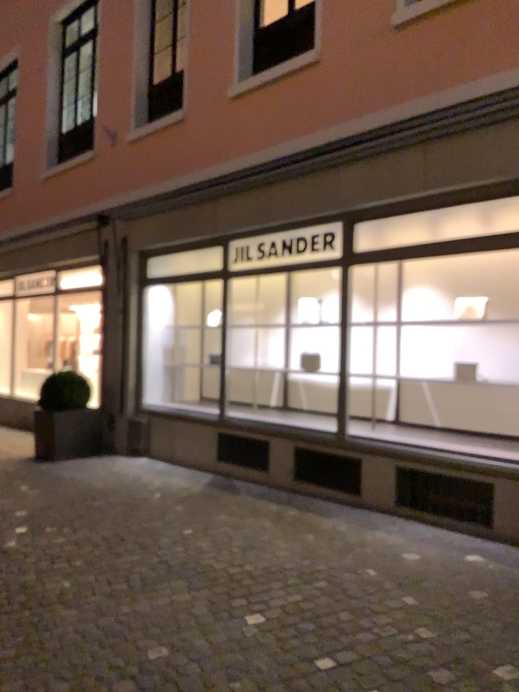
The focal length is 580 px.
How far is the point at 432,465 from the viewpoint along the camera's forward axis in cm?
434

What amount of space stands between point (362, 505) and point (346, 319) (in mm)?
1536

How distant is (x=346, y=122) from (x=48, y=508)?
3938mm

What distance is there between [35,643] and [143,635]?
47cm

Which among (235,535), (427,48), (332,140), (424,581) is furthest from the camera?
(332,140)

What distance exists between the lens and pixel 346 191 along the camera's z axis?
4.82 meters

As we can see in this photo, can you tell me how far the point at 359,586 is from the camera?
3.13 m

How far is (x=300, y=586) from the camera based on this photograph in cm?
314

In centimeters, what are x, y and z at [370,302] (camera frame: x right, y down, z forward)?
(95, -30, 496)

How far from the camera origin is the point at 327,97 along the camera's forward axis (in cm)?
493

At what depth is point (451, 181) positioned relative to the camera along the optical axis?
13.6 feet

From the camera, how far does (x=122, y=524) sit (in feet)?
13.8

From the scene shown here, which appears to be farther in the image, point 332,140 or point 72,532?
point 332,140

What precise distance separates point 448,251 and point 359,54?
181cm

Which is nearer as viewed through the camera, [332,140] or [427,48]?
[427,48]

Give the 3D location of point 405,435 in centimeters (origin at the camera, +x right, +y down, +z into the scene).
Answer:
(124, 81, 490)

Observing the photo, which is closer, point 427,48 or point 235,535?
point 235,535

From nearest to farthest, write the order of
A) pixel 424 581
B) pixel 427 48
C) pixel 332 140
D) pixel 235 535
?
pixel 424 581 → pixel 235 535 → pixel 427 48 → pixel 332 140

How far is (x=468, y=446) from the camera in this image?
443 centimetres

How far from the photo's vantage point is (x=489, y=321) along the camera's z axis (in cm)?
456

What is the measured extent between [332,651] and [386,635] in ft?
0.95

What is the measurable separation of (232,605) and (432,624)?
3.17 ft

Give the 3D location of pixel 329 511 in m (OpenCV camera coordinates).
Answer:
(0.55, 1.34, 4.52)
